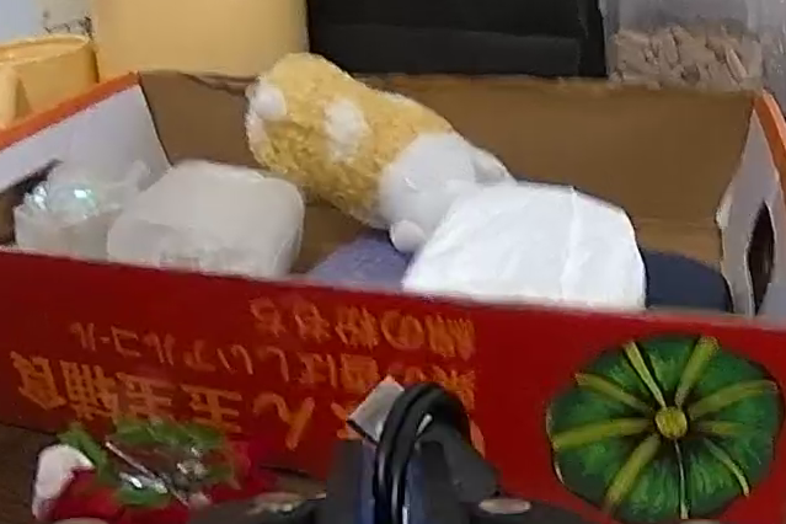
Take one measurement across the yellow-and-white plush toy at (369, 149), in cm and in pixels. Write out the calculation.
Actual size ≈ 5.6 cm
Edge pixels: (336, 206), (402, 96)
Size in pixels = √((402 - 336)² + (206 - 96)²) = 128 px
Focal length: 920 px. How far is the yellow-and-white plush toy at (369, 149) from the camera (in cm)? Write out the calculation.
Distance from the camera = focal length · actual size / size in pixels = 920 · 5.6 / 128 = 40.2 cm
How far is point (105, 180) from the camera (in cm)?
36.2
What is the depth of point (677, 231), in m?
0.418
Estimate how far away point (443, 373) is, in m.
0.226
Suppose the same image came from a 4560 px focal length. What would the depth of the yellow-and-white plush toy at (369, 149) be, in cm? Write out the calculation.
Distance from the camera = focal length · actual size / size in pixels = 4560 · 5.6 / 128 = 199.5 cm
